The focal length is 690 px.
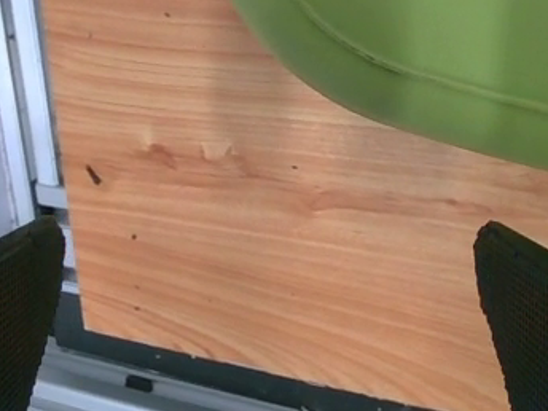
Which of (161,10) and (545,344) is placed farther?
(161,10)

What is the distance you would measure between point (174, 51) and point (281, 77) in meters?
0.036

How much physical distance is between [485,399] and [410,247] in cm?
6.4

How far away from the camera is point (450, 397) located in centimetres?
25.0

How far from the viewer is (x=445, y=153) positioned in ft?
0.678

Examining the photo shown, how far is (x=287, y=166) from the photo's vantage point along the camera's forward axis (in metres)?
0.225

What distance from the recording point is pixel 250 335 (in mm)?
265

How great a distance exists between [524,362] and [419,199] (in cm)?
10.0

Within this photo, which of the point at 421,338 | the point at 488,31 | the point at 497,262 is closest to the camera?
the point at 488,31

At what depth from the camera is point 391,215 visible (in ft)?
0.730

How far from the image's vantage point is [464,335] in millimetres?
236

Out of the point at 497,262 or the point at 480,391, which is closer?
the point at 497,262

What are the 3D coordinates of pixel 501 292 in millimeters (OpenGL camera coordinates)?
(43, -16, -133)

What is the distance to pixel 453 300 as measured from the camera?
0.230m

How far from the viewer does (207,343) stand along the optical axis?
0.274 meters

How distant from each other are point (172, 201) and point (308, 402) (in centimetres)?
11.1

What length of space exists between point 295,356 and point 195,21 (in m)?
0.129

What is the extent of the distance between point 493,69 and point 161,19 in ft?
0.422

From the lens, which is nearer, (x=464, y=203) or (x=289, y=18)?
(x=289, y=18)

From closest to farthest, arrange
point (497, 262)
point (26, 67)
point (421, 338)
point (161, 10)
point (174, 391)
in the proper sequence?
point (497, 262), point (161, 10), point (421, 338), point (26, 67), point (174, 391)

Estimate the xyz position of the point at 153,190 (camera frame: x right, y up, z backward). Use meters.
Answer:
(-0.043, 0.006, -0.246)

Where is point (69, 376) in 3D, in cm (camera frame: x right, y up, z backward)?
(-9.4, -7.8, -32.2)

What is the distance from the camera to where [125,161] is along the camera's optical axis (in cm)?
24.5
